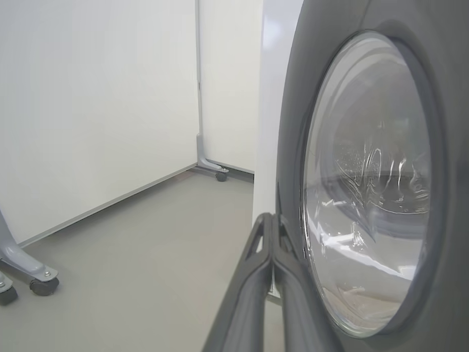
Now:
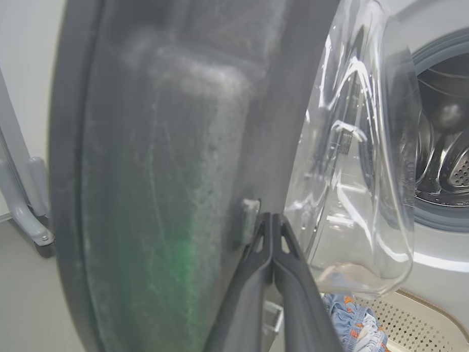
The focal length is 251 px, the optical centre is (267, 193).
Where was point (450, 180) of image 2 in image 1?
[408, 189]
